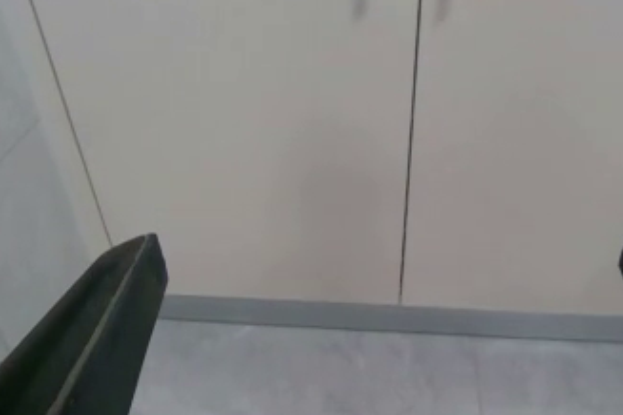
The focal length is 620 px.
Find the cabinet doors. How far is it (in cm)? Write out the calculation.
Location: (220, 101)
Endpoints: (73, 116), (408, 116)
Size in pixels = 408 - 73 = 335 px
Physical size ~ 38.6 cm
Distance = focal length * physical size / size in pixels = 620 * 38.6 / 335 = 71.4 cm
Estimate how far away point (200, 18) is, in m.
0.625
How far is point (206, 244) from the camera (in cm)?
83.6
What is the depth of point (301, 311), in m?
0.997
